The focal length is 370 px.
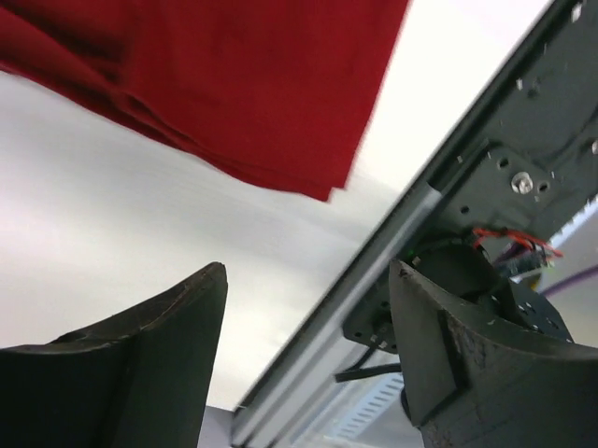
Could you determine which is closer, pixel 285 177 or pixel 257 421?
pixel 285 177

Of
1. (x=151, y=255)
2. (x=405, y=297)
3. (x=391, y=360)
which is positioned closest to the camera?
(x=405, y=297)

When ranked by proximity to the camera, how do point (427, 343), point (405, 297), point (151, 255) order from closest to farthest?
point (427, 343)
point (405, 297)
point (151, 255)

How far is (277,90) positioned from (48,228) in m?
0.183

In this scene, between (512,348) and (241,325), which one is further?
(241,325)

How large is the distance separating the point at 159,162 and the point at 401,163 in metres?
0.158

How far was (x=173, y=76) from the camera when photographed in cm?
20.0

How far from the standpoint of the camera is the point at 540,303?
0.676ft

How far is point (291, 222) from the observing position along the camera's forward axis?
26.4 centimetres

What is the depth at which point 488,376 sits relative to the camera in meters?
0.066

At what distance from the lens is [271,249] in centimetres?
27.5

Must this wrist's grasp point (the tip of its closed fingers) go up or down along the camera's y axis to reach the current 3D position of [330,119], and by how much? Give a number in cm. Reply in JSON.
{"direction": "up", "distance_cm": 8.3}

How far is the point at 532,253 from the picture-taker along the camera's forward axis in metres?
0.288

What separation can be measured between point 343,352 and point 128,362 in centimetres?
29.8

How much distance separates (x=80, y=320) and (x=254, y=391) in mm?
183

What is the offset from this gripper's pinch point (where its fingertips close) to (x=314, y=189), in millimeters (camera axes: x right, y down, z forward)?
(6, -42, 96)

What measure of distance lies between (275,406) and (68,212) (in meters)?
0.275

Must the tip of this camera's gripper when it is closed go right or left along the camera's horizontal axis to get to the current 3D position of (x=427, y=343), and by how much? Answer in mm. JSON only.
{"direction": "right", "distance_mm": 33}

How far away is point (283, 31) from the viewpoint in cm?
19.4

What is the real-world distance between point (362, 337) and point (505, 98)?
0.717 ft

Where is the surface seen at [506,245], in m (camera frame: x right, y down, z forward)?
(0.159, 0.016, 0.284)

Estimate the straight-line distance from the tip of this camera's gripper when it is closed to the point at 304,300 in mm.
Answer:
162

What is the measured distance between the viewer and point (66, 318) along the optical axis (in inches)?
11.49

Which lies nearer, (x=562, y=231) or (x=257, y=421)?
(x=562, y=231)

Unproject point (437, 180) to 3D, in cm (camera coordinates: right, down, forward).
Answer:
(9.4, -3.1, 25.7)

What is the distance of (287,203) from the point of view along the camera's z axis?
10.03 inches

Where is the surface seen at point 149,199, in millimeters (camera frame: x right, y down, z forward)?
(-103, -17, 242)
